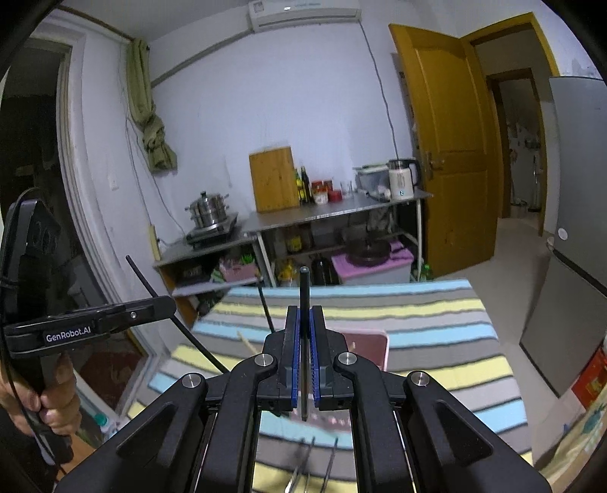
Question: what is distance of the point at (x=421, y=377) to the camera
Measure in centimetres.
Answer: 6.3

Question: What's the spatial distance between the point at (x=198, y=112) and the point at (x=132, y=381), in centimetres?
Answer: 193.0

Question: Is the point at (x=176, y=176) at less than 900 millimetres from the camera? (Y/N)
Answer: N.

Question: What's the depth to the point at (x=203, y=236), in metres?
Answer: 1.310

